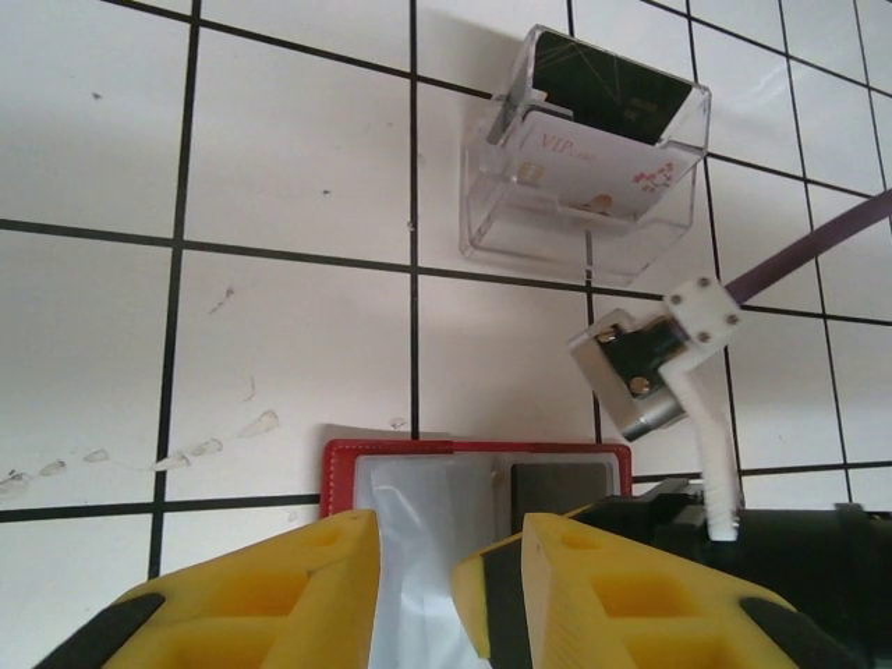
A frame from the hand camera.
For a straight-on approach to the white VIP card seen at (593, 165), what lateral and vertical repositioning does the gripper need first?

6.7 centimetres right; 3.1 centimetres up

What forward advance puts the fingertips level with the white VIP card seen at (593, 165)?

19.5 centimetres

